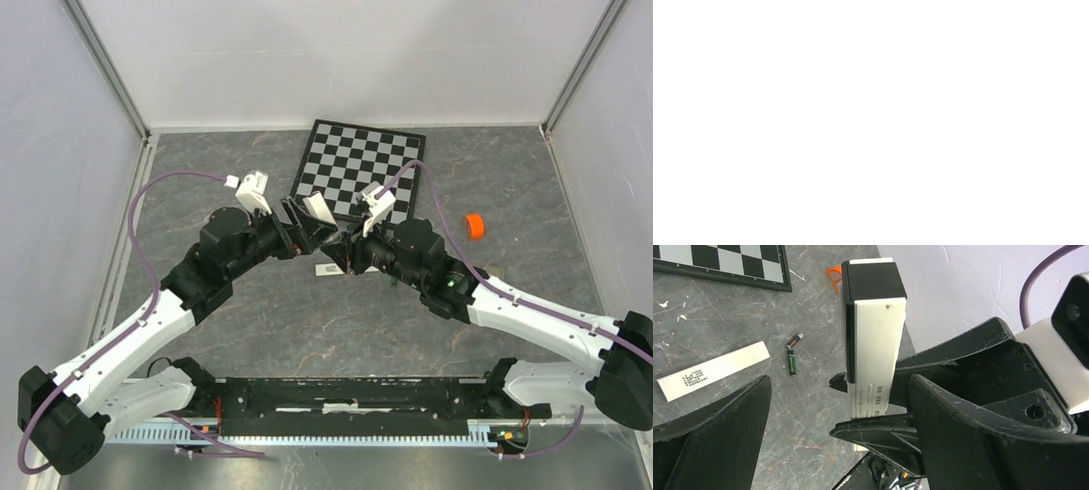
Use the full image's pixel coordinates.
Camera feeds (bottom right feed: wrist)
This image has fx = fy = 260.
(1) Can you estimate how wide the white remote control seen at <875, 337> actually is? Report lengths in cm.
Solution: 2.2 cm.
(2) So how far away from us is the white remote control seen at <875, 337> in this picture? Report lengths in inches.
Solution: 4.0 in.
